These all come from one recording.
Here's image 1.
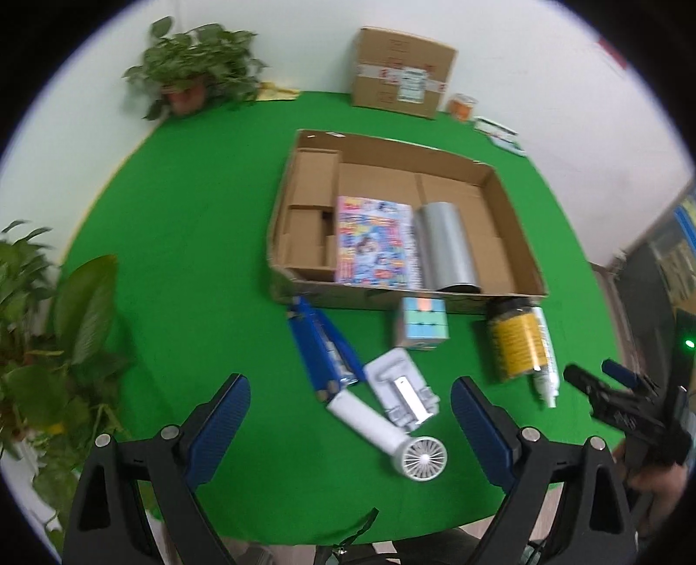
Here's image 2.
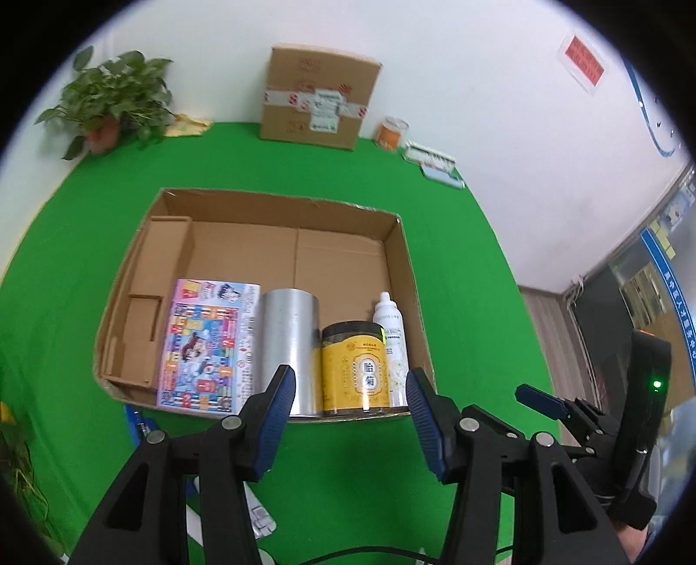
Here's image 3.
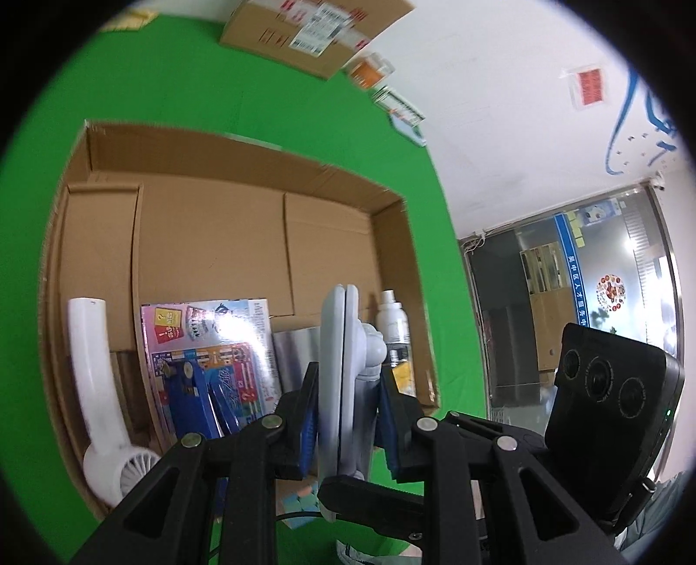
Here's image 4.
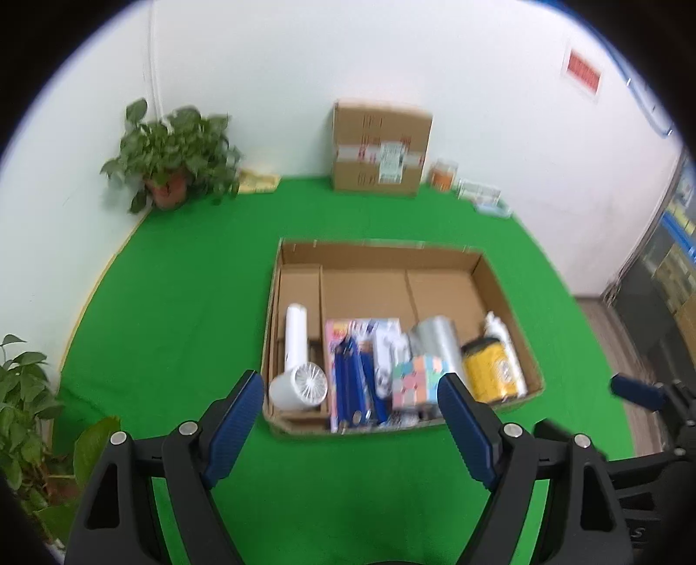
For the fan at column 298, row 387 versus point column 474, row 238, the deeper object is point column 474, row 238.
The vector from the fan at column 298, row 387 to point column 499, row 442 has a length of twenty-five centimetres.
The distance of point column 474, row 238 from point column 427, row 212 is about sixteen centimetres.
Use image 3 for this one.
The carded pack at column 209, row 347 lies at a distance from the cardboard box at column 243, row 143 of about nineteen centimetres.
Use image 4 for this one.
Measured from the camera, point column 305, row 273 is forty-four centimetres away.
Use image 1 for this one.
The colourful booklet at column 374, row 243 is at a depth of thirty-seven centimetres.
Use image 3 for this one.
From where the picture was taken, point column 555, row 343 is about one hundred seventy-one centimetres away.
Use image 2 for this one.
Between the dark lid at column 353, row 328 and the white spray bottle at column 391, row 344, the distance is seven centimetres.
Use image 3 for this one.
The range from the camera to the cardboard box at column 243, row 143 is twenty-one centimetres.
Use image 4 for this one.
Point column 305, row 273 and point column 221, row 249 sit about twenty-seven centimetres from each other.
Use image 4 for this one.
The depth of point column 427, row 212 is seventy-five centimetres.
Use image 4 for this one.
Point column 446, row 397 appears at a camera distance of ten centimetres.
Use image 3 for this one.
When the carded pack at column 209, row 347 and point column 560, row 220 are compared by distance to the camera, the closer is the carded pack at column 209, row 347.
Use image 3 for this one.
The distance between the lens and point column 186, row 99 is twenty-three centimetres.
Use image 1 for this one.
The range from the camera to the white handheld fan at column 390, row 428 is twenty-seven centimetres.
